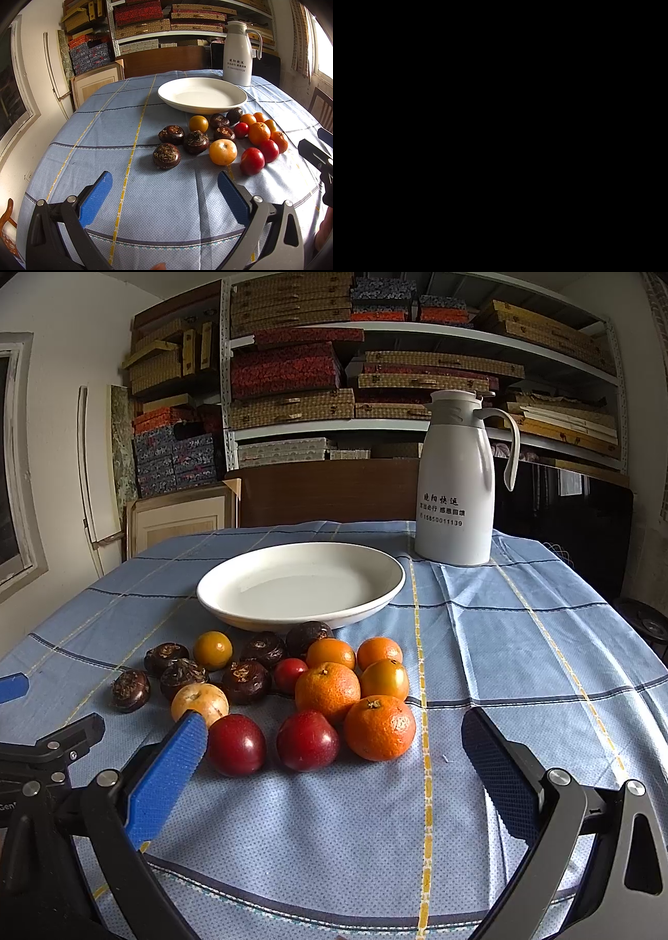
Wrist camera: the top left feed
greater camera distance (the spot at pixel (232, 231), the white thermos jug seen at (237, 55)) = white thermos jug seen at (237, 55)
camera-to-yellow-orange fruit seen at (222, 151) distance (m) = 0.166
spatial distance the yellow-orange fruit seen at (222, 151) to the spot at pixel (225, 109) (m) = 0.114
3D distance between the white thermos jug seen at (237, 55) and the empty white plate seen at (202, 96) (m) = 0.278
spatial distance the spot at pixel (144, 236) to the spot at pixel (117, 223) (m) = 0.038
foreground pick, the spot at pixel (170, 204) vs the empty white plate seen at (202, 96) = spot at pixel (170, 204)
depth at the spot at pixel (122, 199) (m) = 0.154
